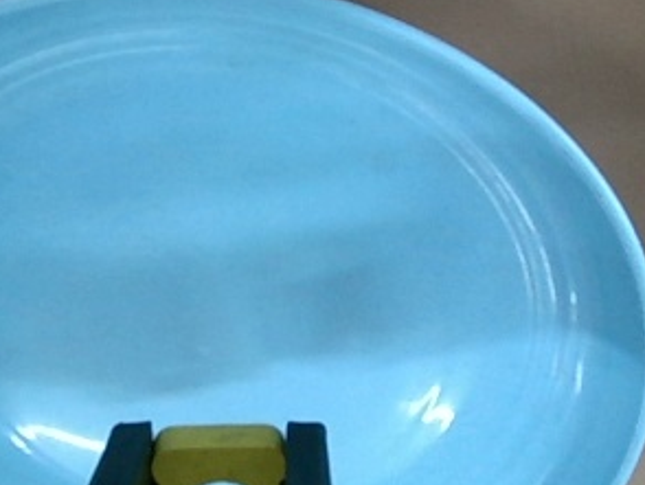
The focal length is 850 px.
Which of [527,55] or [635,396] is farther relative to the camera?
[635,396]

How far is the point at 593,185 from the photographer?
0.16 m

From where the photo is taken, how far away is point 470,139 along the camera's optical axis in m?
0.17

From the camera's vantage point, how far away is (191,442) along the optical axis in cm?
15.5

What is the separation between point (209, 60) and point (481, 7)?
2.11 inches

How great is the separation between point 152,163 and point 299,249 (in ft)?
0.12

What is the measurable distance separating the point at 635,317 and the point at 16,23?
135 mm

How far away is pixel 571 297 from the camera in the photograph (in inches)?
7.50

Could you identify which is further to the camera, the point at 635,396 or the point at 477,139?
the point at 635,396

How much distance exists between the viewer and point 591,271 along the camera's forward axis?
7.16 inches

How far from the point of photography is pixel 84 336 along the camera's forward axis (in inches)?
7.89

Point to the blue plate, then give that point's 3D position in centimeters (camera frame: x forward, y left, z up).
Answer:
(112, 187), at (17.8, 4.4, 1.2)

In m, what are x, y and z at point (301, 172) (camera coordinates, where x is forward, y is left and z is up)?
(0.177, 0.004, 0.015)

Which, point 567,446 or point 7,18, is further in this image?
point 567,446

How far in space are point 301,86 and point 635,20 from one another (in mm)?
66

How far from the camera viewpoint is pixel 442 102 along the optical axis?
16.3 centimetres

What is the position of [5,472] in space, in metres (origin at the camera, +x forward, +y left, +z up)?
(0.221, 0.082, -0.059)

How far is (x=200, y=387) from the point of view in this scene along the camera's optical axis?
210 millimetres
